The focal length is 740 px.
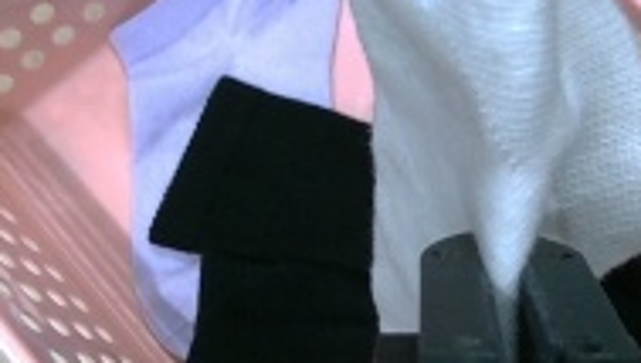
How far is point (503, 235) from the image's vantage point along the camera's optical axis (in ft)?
0.295

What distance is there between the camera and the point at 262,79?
0.314 meters

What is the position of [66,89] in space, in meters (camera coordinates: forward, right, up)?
(0.327, -0.103, 0.037)

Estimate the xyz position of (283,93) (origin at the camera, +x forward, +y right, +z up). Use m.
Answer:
(0.311, -0.014, 0.035)

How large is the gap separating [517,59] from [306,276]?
0.188 m

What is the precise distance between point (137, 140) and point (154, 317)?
0.233 ft

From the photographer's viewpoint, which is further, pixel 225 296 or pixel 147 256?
pixel 147 256

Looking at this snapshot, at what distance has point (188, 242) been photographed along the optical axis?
0.287 meters

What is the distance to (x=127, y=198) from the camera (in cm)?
30.9

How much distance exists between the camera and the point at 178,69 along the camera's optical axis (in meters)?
0.315

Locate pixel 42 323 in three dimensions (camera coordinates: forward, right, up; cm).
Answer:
(23.7, -8.4, -4.4)

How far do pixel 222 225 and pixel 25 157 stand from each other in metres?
0.092

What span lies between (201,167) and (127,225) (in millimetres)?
39

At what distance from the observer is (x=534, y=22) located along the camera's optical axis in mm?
81

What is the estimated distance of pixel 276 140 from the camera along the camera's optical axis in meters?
0.298

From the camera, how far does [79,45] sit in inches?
12.62

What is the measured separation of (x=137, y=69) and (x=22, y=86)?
44mm

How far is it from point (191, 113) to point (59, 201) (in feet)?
0.207

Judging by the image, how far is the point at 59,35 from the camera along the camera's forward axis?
1.019 ft
